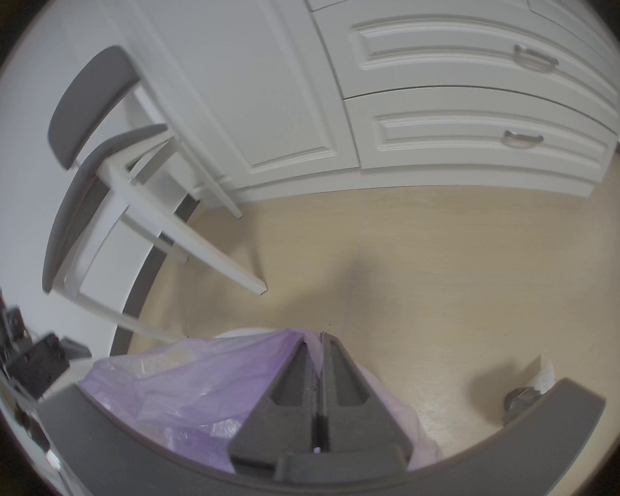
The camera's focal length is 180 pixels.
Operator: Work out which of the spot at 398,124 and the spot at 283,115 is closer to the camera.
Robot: The spot at 398,124
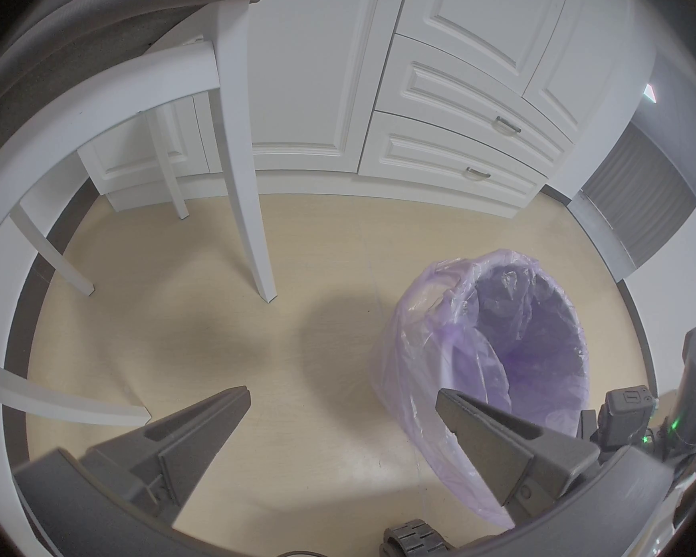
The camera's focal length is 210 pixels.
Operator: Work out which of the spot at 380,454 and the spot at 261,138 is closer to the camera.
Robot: The spot at 380,454
